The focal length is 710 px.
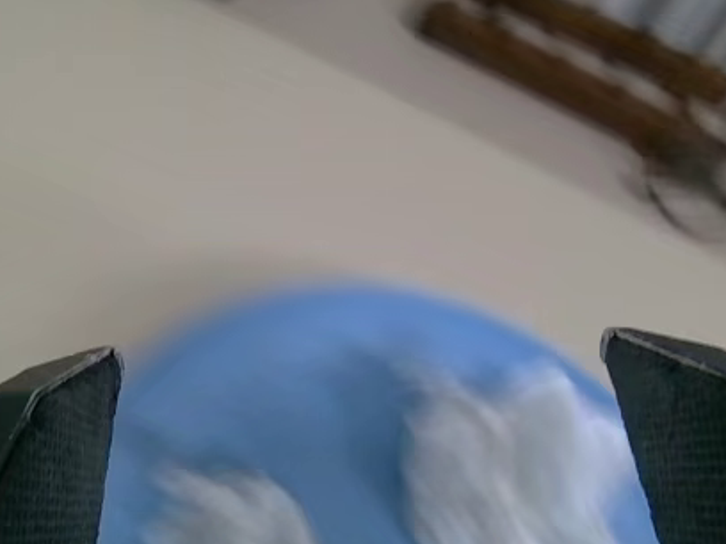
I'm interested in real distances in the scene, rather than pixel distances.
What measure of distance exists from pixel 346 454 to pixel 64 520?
14.1 cm

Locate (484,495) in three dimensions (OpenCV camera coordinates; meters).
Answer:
(0.034, 0.062, 0.197)

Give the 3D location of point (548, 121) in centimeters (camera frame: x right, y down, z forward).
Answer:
(11.1, -8.9, 44.3)

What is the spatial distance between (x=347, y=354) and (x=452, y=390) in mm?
36

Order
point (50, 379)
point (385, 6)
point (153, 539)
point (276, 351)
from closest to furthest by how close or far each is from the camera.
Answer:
point (50, 379)
point (153, 539)
point (276, 351)
point (385, 6)

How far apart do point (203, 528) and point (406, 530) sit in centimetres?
5.9

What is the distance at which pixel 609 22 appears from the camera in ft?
1.674

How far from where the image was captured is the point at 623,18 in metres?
0.525

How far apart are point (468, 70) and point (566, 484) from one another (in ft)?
1.059

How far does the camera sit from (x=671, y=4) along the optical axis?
0.515 m

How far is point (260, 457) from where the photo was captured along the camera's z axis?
0.195 meters

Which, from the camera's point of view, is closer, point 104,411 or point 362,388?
point 104,411

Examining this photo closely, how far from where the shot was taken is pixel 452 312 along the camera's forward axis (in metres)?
0.250

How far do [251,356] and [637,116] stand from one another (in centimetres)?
33.1

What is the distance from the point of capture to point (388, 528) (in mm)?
196

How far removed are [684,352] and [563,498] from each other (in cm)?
12.2

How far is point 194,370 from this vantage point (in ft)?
0.649

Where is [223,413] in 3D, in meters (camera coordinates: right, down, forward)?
(-0.040, 0.040, 0.197)

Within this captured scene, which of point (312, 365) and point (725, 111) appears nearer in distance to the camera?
point (312, 365)

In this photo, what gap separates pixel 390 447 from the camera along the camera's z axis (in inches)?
8.52

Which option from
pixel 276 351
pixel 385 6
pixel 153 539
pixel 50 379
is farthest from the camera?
pixel 385 6

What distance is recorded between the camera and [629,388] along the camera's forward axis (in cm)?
9.9

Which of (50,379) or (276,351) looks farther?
(276,351)
